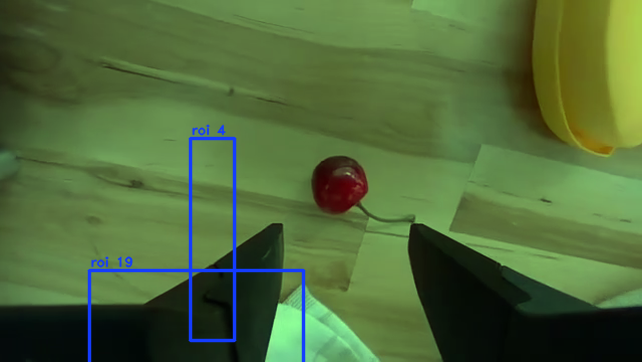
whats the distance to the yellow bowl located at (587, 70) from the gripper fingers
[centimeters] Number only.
9.9

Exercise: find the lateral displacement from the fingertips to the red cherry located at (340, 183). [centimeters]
left 0.3

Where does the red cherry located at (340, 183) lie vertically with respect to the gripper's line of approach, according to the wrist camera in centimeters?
up 1.0

